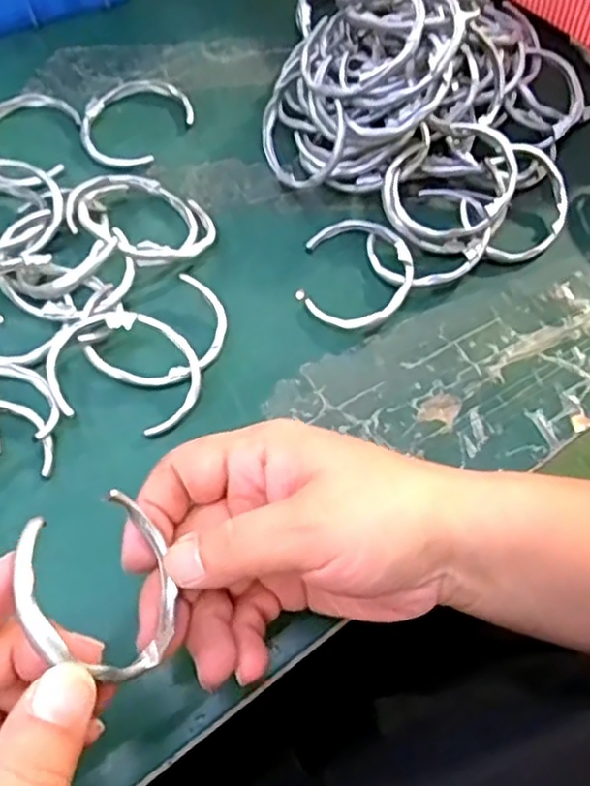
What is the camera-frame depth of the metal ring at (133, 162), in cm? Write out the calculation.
Opposite edges: (78, 124), (193, 124)
Actual span across the line of sight ≈ 6.6 cm
Apparent span = 193 - 78 = 115 px
Focal length ≈ 690 px
Distance from the camera = focal length · actual span / apparent span = 690 · 6.6 / 115 = 39.6 cm
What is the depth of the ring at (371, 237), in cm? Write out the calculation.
Opposite edges: (296, 291), (410, 291)
Actual span across the line of sight ≈ 5.8 cm
Apparent span = 410 - 296 = 114 px
Distance from the camera = focal length · actual span / apparent span = 690 · 5.8 / 114 = 35.1 cm
